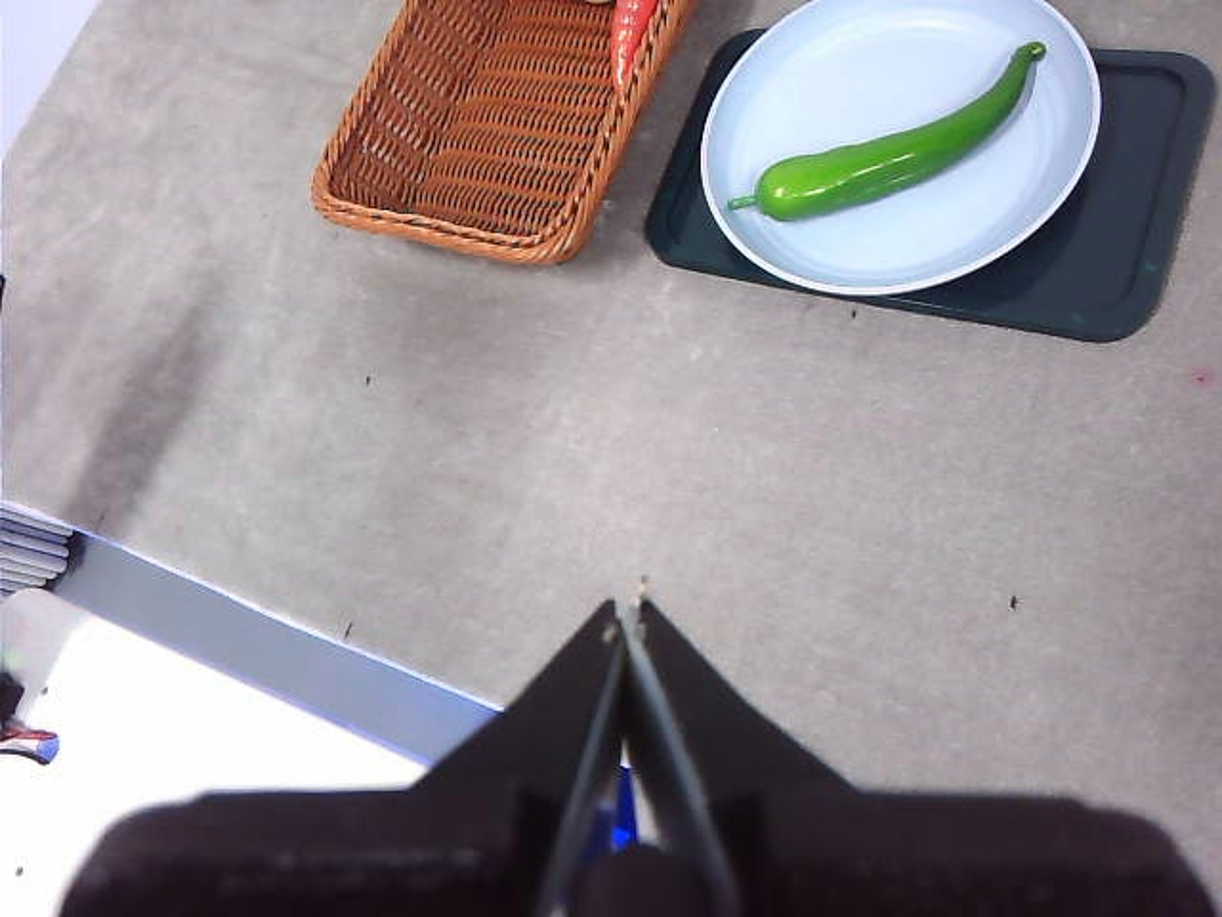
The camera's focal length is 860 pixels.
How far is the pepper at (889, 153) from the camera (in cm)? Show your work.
Physical span ≈ 14.2 cm
Opposite edges: (765, 213), (1025, 88)
Apparent span = √((1025 - 765)² + (213 - 88)²) = 288 px
Distance from the camera = focal length × physical span / apparent span = 860 × 14.2 / 288 = 42.4 cm
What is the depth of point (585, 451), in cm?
47.5
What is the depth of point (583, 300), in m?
0.508
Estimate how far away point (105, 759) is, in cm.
51.3
